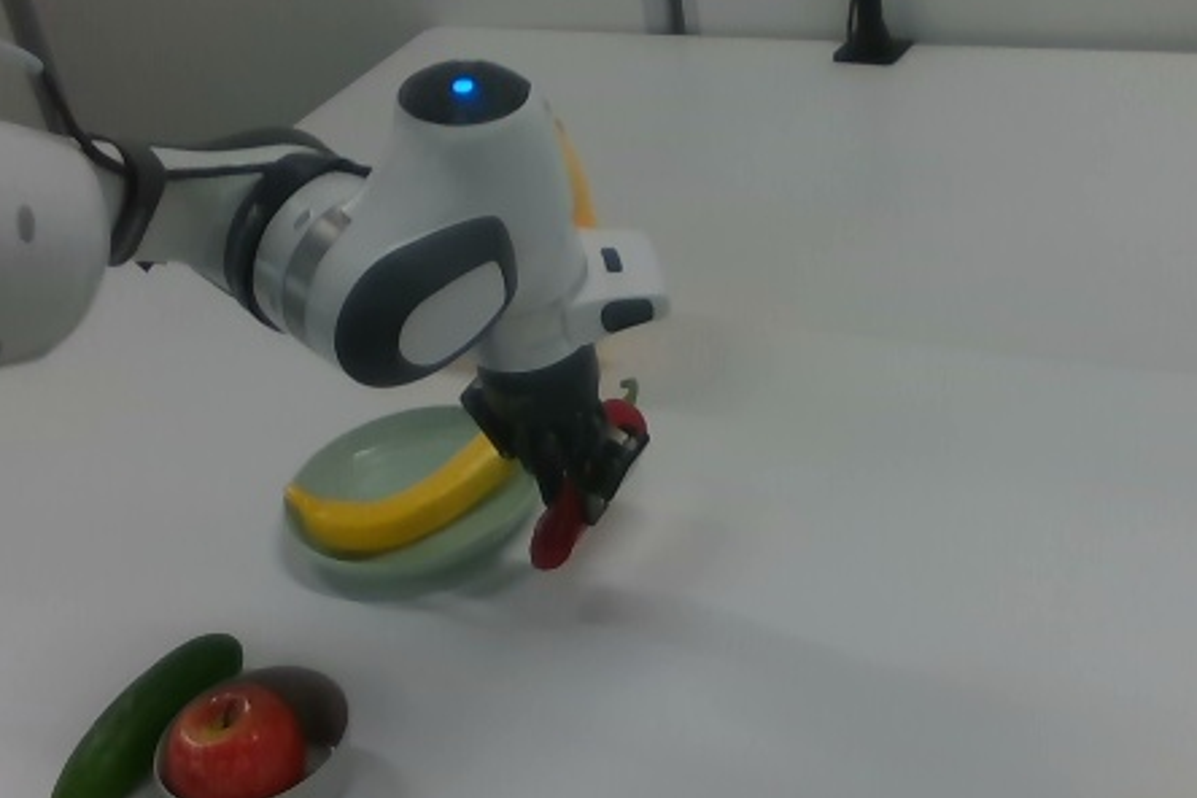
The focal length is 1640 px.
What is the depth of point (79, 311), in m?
0.692
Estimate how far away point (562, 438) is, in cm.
103.6
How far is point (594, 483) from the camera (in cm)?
107.2
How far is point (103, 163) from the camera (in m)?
0.799
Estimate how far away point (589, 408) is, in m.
1.015
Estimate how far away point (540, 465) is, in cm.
109.6
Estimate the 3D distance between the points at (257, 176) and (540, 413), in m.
0.227
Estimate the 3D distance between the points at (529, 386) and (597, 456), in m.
0.113
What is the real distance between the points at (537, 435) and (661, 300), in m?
0.150
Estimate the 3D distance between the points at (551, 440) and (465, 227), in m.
0.220
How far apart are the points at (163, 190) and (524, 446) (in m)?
0.315
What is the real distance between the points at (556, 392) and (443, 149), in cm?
20.0
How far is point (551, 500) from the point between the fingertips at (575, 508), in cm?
1.8
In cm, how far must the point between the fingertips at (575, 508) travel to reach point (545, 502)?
2.1
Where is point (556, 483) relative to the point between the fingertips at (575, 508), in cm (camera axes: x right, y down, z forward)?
-1.3, -1.7, -0.4
